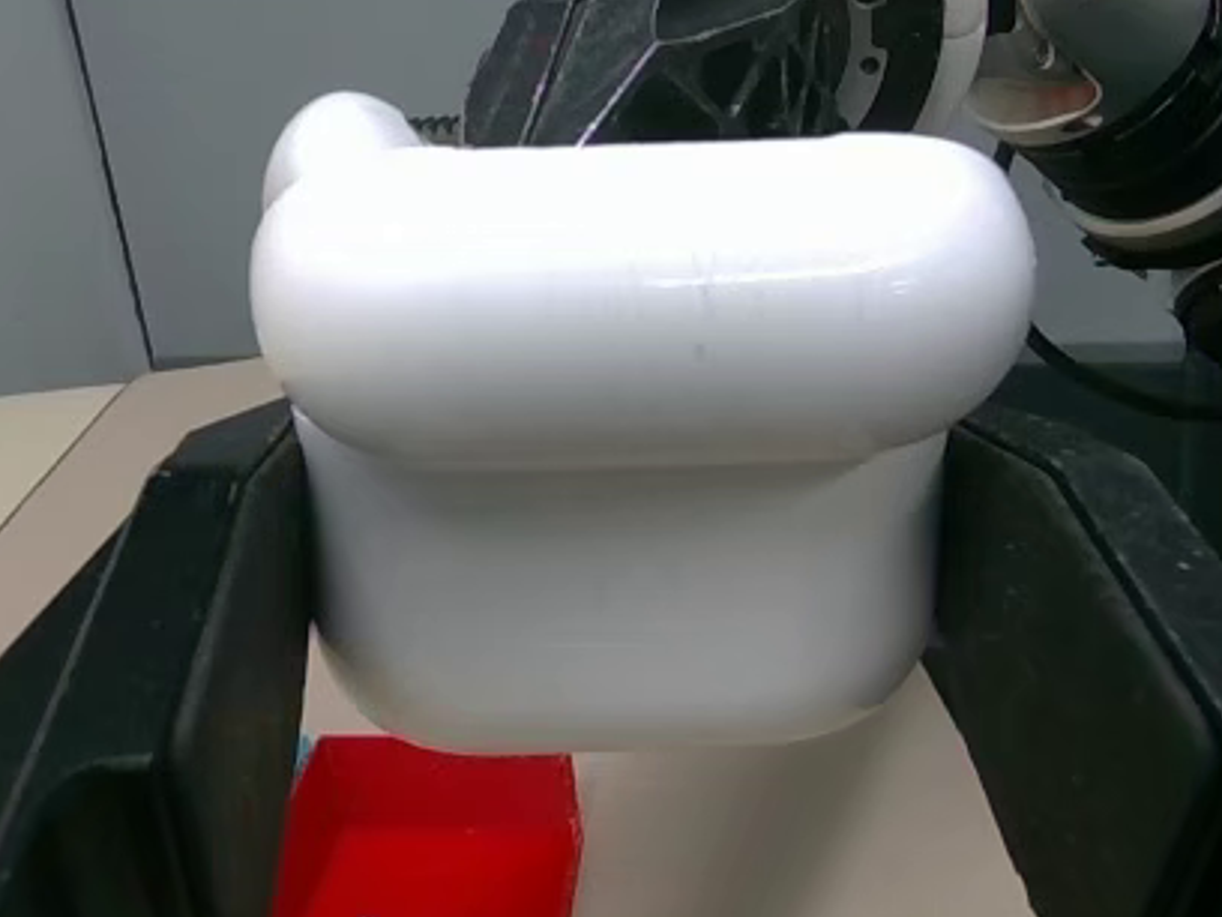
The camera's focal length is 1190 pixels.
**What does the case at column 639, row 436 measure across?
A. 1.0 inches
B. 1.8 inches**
B.

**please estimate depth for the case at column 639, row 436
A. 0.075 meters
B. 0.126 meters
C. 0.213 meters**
A.

